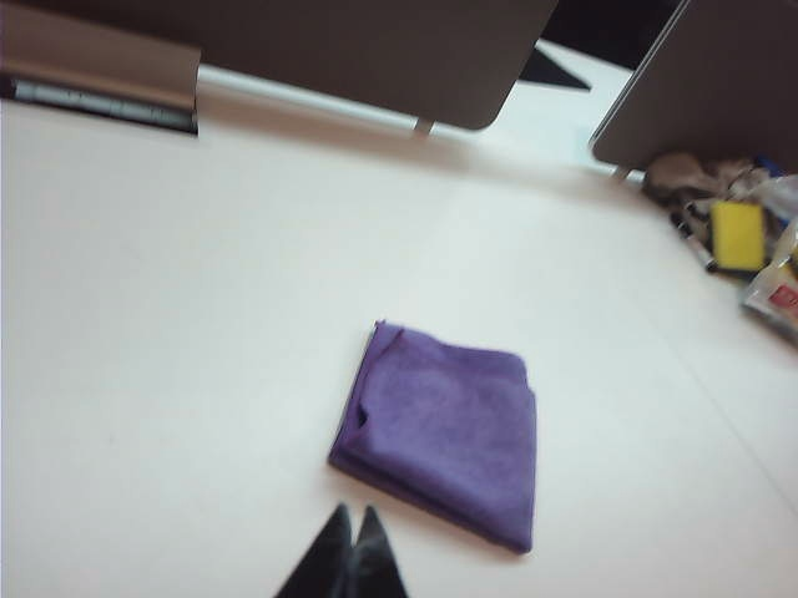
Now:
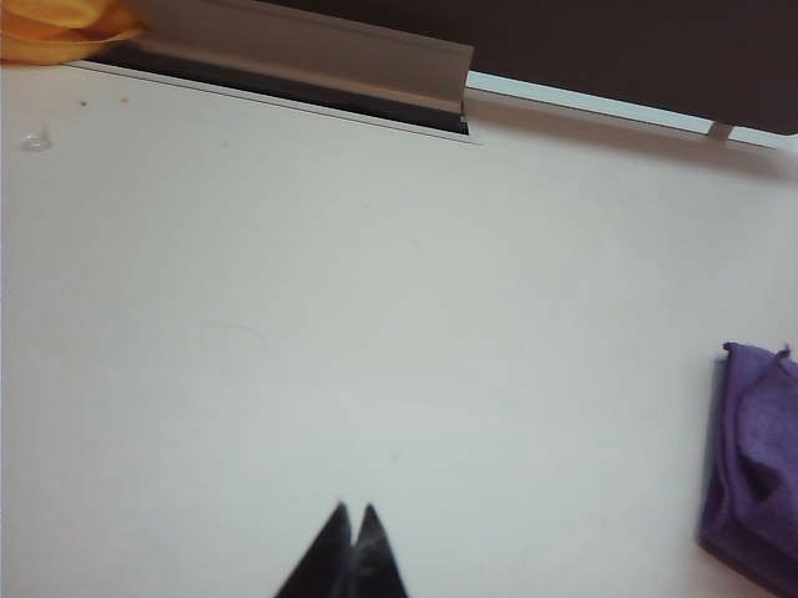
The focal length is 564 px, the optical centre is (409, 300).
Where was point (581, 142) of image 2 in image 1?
[305, 141]
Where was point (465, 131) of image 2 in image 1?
[195, 129]
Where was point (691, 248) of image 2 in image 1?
[375, 241]
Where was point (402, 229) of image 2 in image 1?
[128, 242]
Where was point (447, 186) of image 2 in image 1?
[174, 193]
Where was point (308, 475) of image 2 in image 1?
[43, 461]
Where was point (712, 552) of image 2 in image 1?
[334, 465]
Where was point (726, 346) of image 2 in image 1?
[376, 324]
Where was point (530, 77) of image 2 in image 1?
[260, 77]
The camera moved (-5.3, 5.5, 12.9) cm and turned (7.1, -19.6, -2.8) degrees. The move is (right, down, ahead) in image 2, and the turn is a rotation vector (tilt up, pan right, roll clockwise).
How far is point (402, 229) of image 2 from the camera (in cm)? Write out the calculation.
Match in image 1: (128, 242)
Lens distortion: small
With the camera's turn undone = (128, 242) rotated by (-7.1, 19.6, 2.8) degrees = (343, 307)
Shift in y = 307 − 229 = 78 px
Pixels from centre = 307 − 300 = 7 px
Depth = (focal length × move down − pixels from centre × move ahead) ÷ shift = (564 × 5.5 − 7 × 12.9) ÷ 78 = (3102 − 90.3) ÷ 78 = 3011.7 ÷ 78 = 38.6 cm
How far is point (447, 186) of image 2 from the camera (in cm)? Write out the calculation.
Match in image 1: (174, 193)
Lens distortion: small
With the camera's turn undone = (174, 193) rotated by (-7.1, 19.6, 2.8) degrees = (385, 264)
Shift in y = 264 − 186 = 78 px
Pixels from centre = 264 − 300 = -36 px
Depth = (focal length × move down − pixels from centre × move ahead) ÷ shift = (564 × 5.5 − (-36) × 12.9) ÷ 78 = (3102 − (-464.4)) ÷ 78 = 3566.4 ÷ 78 = 45.7 cm
